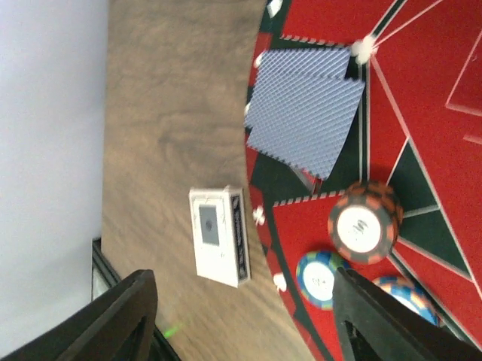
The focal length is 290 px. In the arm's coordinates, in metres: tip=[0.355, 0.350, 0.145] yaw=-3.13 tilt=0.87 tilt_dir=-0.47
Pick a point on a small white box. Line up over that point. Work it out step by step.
Small white box: pixel (218, 218)
Going straight down, the gripper lands at: (376, 232)
Error right in the picture: about -0.149 m
Error up in the picture: about -0.015 m (measured parallel to the ground, though from here the point appears above the landing spot)
Picture right, in the arm's axes = (cos(yaw), sin(yaw)) = (cos(-3.13), sin(-3.13)) = (-1.000, -0.012)
Picture up, in the arm's axes = (-sin(yaw), cos(yaw)) = (0.012, -1.000)
Move = error right * picture right + error up * picture up = -0.149 * (-1.000, -0.012) + (-0.015) * (0.012, -1.000) = (0.149, 0.017) m
New position = tip + move = (0.355, 0.350) + (0.149, 0.017) = (0.504, 0.367) m
Length of the move = sqrt(0.149^2 + 0.017^2) = 0.150 m
Lined up to begin with (within 0.02 m)? 0.150 >= 0.02, so no
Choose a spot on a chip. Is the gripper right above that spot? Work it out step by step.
Chip: pixel (317, 267)
Going straight down, the gripper lands at: (376, 232)
Error right in the picture: about -0.046 m
Error up in the picture: about -0.036 m
Picture right, in the arm's axes = (cos(yaw), sin(yaw)) = (cos(-3.13), sin(-3.13)) = (-1.000, -0.012)
Picture up, in the arm's axes = (-sin(yaw), cos(yaw)) = (0.012, -1.000)
Move = error right * picture right + error up * picture up = -0.046 * (-1.000, -0.012) + (-0.036) * (0.012, -1.000) = (0.046, 0.037) m
New position = tip + move = (0.355, 0.350) + (0.046, 0.037) = (0.401, 0.387) m
Length of the move = sqrt(0.046^2 + 0.037^2) = 0.059 m
Lined up (within 0.02 m)? 0.059 >= 0.02, so no
